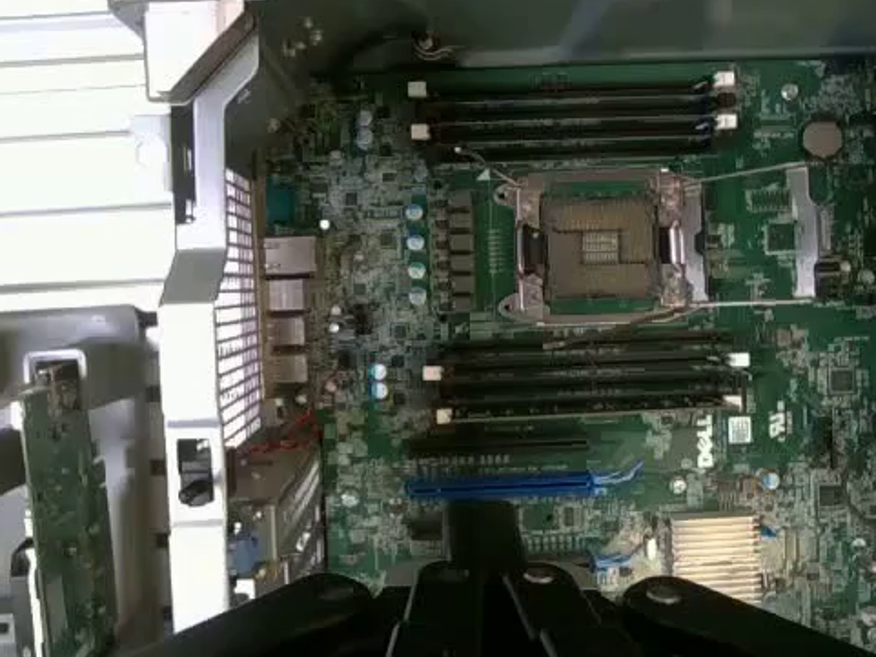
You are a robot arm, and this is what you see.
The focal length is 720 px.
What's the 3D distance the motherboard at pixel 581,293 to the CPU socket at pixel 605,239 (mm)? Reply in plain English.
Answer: Straight-line distance, the motherboard at pixel 581,293 to the CPU socket at pixel 605,239: 29 mm.
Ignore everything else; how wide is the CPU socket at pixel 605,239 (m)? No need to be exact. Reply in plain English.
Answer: For the CPU socket at pixel 605,239, the width is 0.09 m.
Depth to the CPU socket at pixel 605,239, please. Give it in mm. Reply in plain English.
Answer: The camera is separated from the CPU socket at pixel 605,239 by 353 mm.
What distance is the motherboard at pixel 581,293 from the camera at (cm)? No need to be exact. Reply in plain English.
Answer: The camera sees the motherboard at pixel 581,293 at a depth of 35 cm.
